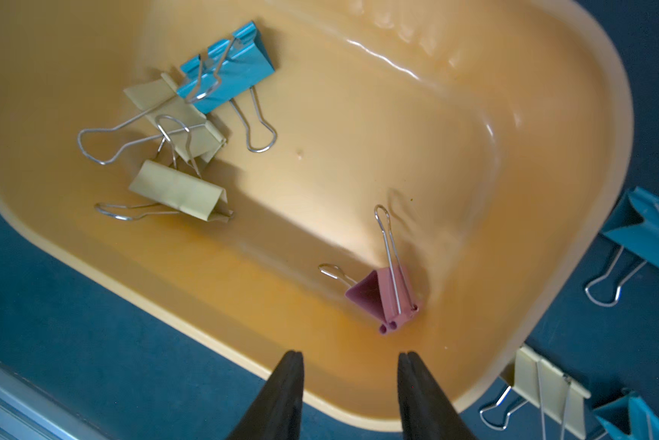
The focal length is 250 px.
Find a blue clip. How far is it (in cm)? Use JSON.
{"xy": [237, 57], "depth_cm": 13.9}
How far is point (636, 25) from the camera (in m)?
0.132
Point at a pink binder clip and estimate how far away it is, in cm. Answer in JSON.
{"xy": [381, 294], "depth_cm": 14.2}
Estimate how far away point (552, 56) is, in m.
0.093
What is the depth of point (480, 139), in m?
0.146
